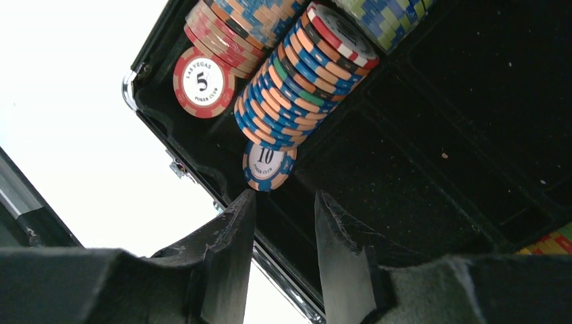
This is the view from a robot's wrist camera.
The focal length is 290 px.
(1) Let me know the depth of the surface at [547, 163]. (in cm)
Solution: 13.4 cm
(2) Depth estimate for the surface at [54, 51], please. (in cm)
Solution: 22.2 cm
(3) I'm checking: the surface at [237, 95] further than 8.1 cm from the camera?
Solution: Yes
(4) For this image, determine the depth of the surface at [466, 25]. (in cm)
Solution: 13.1 cm
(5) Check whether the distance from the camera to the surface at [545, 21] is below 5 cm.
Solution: No
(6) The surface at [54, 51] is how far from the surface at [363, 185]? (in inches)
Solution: 9.8 in
